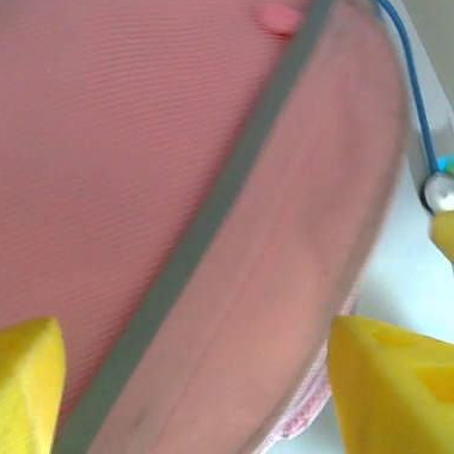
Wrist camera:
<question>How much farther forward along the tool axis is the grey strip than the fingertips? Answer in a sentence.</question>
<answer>Counting only the direction the gripper points, the grey strip is ahead of the jaw tips by 2.7 inches.</answer>
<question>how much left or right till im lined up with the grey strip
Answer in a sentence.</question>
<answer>The horizontal offset in the image from the tool tip to the grey strip is 0.2 inches right.</answer>
